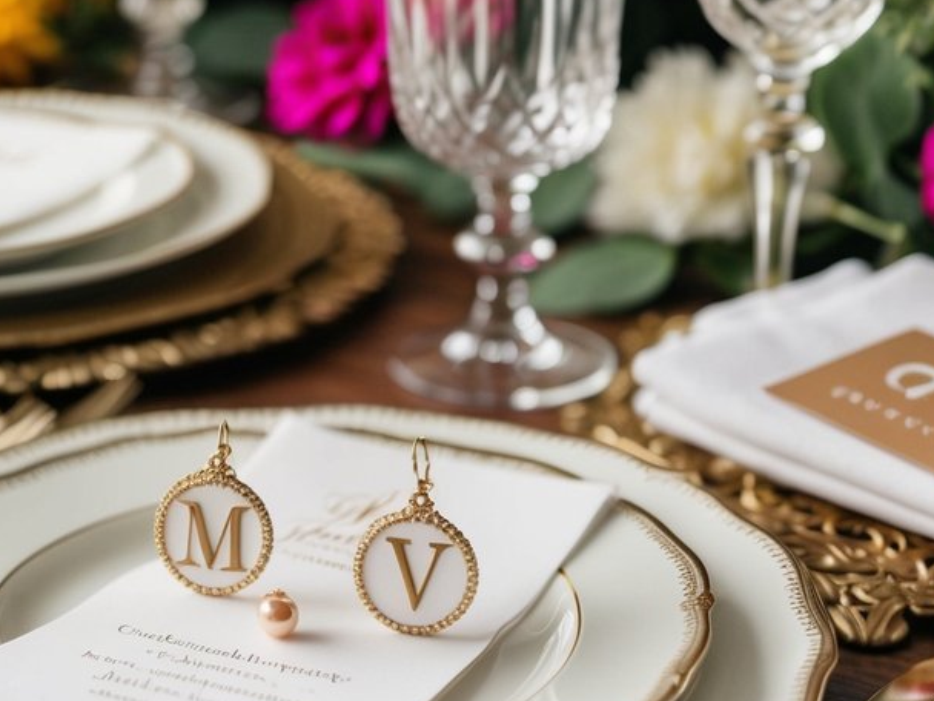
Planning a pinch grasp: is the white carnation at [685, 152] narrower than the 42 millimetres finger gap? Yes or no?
no
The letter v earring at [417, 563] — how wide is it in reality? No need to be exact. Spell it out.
twenty-eight millimetres
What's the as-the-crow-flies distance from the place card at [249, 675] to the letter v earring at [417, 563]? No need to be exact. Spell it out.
forty-six millimetres
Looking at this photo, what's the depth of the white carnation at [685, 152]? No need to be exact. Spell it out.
nine hundred eighty-seven millimetres
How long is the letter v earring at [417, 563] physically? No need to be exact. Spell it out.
forty-five millimetres
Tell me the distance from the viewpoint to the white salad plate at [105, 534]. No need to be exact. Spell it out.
seven hundred fifty-eight millimetres
